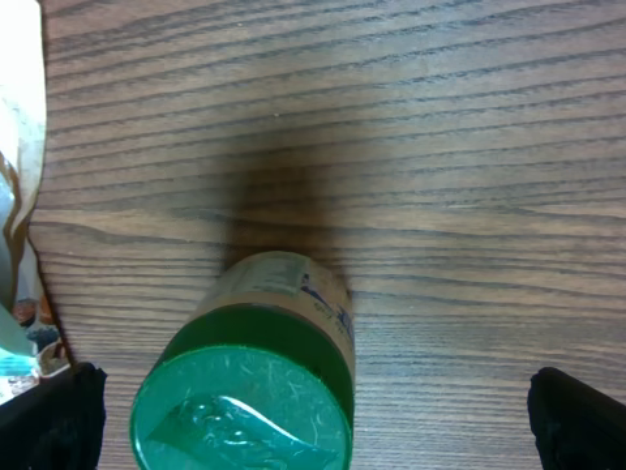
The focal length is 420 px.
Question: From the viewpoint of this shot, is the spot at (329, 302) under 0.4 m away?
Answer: yes

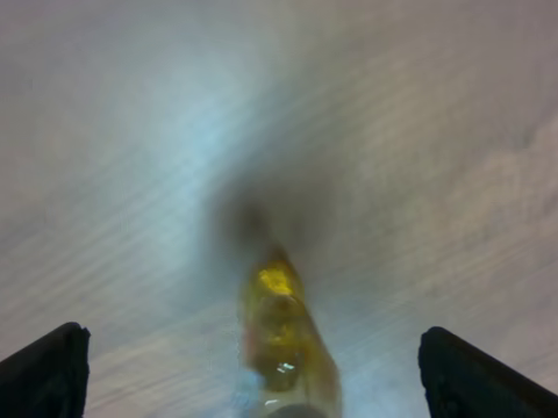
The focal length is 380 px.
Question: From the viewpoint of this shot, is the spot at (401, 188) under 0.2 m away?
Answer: no

